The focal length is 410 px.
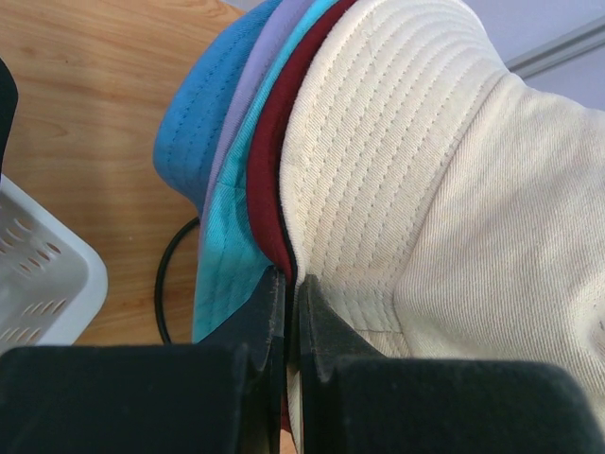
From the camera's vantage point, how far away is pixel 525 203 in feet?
0.420

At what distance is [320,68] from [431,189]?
0.174 ft

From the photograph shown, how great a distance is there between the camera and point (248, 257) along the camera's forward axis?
5.32 inches

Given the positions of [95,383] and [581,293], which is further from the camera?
[581,293]

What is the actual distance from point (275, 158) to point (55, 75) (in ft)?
0.679

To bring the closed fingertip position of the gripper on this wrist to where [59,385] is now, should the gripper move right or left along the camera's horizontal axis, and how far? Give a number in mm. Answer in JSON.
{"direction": "left", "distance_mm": 16}

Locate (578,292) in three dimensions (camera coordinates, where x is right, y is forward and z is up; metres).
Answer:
(0.077, 0.115, -0.018)

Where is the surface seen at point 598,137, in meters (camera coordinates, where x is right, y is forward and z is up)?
(0.095, 0.131, 0.028)

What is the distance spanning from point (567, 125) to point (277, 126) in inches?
3.73

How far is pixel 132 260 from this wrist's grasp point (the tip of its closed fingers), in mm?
158

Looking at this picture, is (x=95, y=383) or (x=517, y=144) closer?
(x=95, y=383)

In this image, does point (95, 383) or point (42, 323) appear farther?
point (42, 323)

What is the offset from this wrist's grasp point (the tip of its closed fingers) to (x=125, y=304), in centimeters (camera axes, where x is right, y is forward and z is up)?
(-10.9, 10.7, -2.9)

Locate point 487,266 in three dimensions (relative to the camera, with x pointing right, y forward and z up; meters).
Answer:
(0.056, 0.125, -0.012)

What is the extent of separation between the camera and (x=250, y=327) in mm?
91

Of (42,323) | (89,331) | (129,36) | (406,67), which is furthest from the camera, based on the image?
(129,36)

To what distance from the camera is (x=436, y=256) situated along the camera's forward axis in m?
0.130

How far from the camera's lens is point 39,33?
25.2 cm

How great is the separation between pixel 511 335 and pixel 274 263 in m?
0.074

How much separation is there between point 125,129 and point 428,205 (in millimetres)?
229

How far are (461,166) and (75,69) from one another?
0.254m

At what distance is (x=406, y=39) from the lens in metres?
0.140

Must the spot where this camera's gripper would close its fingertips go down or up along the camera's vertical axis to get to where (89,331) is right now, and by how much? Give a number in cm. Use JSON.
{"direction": "down", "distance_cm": 4.2}

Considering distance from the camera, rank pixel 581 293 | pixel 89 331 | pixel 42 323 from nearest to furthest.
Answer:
pixel 581 293 < pixel 42 323 < pixel 89 331

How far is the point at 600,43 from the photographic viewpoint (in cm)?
55.3

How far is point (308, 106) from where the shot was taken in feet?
0.430

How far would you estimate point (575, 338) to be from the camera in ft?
0.372
